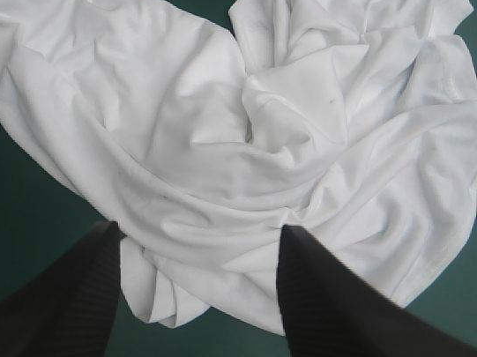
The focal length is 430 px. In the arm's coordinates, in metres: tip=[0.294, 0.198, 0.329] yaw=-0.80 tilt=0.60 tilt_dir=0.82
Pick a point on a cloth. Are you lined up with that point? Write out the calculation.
Cloth: pixel (327, 121)
Going straight down, the gripper lands at: (203, 249)
Gap right in the picture ~ 0.105 m
Gap up in the picture ~ 0.108 m
Picture right, in the arm's axes = (cos(yaw), sin(yaw)) = (cos(-0.80), sin(-0.80)) = (0.697, -0.717)
Picture up, in the arm's axes = (-sin(yaw), cos(yaw)) = (0.717, 0.697)
Move = gap right * picture right + gap up * picture up = 0.105 * (0.697, -0.717) + 0.108 * (0.717, 0.697) = (0.151, 0.000) m
Target = tip + move = (0.294, 0.198) + (0.151, 0.000) = (0.445, 0.198) m
Length of the move = sqrt(0.151**2 + 0.000**2) = 0.151 m
Lined up (within 0.02 m)? 0.151 >= 0.02, so no
